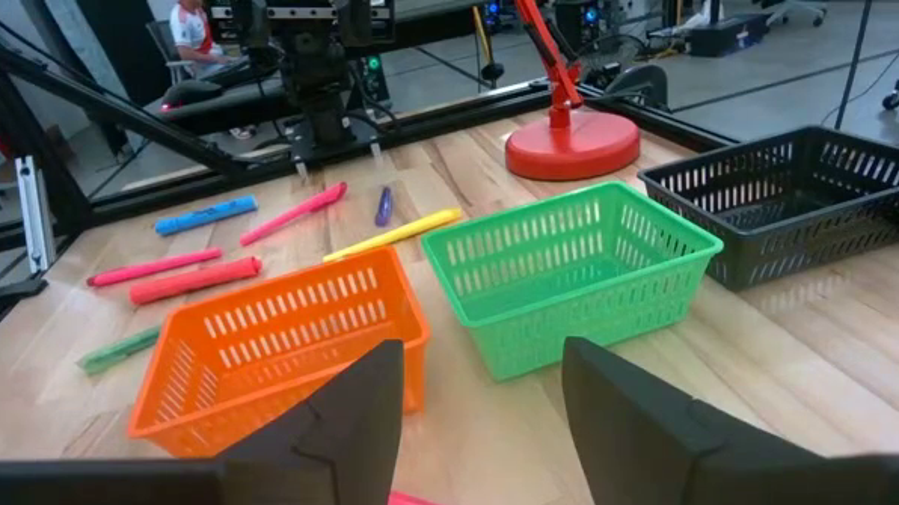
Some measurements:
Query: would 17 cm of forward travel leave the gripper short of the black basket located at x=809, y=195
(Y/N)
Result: Y
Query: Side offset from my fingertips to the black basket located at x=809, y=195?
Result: Right by 28.4 cm
